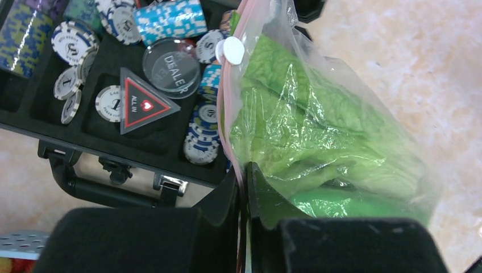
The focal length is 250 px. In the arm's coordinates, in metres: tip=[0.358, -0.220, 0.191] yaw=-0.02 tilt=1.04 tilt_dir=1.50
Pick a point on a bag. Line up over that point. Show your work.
Bag: pixel (307, 124)
Going straight down, the gripper lands at: (232, 173)
Error right in the picture ≈ 0.040 m
Error up in the picture ≈ 0.029 m
Picture right, in the arm's axes = (cos(yaw), sin(yaw)) = (cos(-0.02), sin(-0.02)) = (1.000, -0.020)
Picture up, in the arm's axes = (-sin(yaw), cos(yaw)) = (0.020, 1.000)
Move = error right × picture right + error up × picture up = 0.040 × (1.000, -0.020) + 0.029 × (0.020, 1.000) = (0.041, 0.028) m
Target = tip + move = (0.358, -0.220) + (0.041, 0.028) = (0.399, -0.192) m
Distance to move = √(0.041² + 0.028²) = 0.050 m
Lined up to begin with (within 0.02 m)? 0.050 ≥ 0.02, so no
